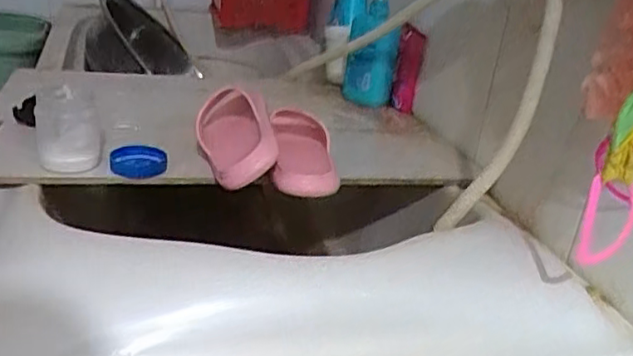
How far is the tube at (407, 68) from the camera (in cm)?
106.6
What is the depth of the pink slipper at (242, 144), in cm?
81.1
